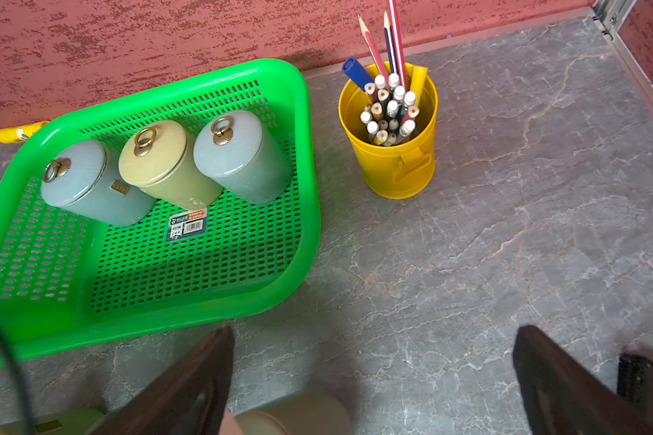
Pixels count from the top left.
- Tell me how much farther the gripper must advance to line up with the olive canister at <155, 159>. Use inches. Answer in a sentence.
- To be level with the olive canister at <155, 159>, the gripper must still advance 9.1 inches.
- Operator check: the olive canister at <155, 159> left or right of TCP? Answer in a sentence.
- From the hand's current position, the olive canister at <155, 159> is to the left.
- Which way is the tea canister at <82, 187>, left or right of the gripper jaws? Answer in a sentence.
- To bring the tool in line with the tea canister at <82, 187>, nudge it left.
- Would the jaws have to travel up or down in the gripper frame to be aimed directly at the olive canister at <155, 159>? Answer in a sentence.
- In the tool frame, pointing straight at the olive canister at <155, 159> requires the gripper to move down.
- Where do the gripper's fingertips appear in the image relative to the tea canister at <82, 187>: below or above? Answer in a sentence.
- In the image, the gripper's fingertips are below the tea canister at <82, 187>.
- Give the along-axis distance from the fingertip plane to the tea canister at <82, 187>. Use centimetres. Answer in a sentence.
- Ignoring sideways offset, the tea canister at <82, 187> is ahead of the fingertips along the tool axis by 22.5 centimetres.
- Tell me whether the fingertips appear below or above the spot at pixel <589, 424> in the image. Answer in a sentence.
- The fingertips appear above the spot at pixel <589, 424> in the image.
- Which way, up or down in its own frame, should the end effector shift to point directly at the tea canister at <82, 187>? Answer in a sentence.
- For pointing at the tea canister at <82, 187>, the required vertical shift in the gripper's own frame is down.
